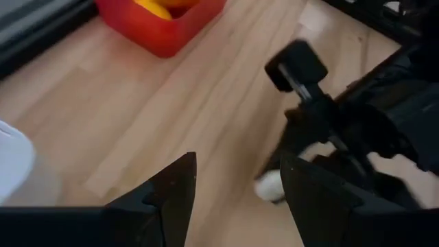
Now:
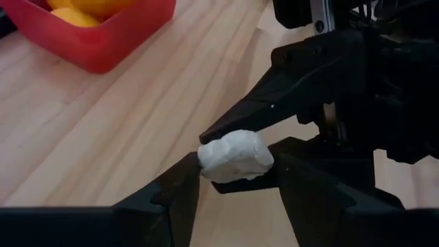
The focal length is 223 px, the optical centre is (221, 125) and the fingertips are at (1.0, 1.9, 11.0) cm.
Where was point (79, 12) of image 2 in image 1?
[156, 4]
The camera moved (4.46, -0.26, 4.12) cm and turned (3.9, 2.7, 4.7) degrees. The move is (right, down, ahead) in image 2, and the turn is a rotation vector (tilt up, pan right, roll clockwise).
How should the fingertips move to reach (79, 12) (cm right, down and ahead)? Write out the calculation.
Match in image 1: (156, 4)
Lens distortion: small
Corrected for the turn = (156, 4) rotated by (-3.9, -2.7, -4.7) degrees = (138, 27)
Parallax in x = 138 − 79 = 59 px
Pixels from centre = 138 − 221 = -83 px
Depth = (focal length × move right − pixels from centre × move ahead) ÷ parallax = (223 × 4.46 − (-83) × 4.12) ÷ 59 = (994.58 − (-341.96)) ÷ 59 = 1336.54 ÷ 59 = 22.7 cm
Right of the camera ≈ -14.7 cm
Down from the camera ≈ -11.7 cm
Offset = (right, down, depth) − fingertips = (-14.7, -11.7, 22.7) − (1.0, 1.9, 11.0) = (-15.7, -13.6, 11.7) cm
Would closing now pinch that exact spot? no
